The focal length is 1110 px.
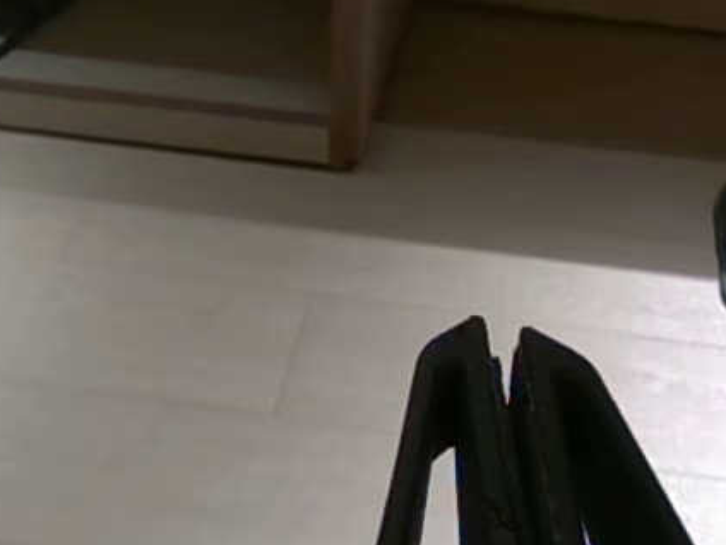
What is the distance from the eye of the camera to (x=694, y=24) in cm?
175.6

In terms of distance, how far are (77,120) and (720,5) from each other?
0.981m

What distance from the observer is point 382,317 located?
1.183 metres

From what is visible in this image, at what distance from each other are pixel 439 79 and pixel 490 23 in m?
0.201

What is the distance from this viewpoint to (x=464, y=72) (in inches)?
64.04

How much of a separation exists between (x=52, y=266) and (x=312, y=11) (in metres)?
0.563

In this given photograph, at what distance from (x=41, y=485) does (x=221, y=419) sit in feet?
0.574

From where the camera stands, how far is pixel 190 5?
160.0cm

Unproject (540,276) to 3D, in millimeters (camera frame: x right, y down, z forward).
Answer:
(202, 6, 1252)

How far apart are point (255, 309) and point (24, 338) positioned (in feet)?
0.775

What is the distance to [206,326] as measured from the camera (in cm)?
116.3

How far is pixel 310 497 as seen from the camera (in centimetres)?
97.5

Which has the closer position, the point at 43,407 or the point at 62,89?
the point at 43,407

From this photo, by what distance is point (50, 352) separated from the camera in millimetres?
1126

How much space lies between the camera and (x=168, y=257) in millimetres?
1255

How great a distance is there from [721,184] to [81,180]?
0.800 m

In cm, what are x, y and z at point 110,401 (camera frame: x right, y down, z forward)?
(-24.1, 12.5, 106.8)

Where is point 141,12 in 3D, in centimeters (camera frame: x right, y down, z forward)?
(-30.0, -35.0, 157.6)

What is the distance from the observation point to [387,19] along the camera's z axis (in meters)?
1.508
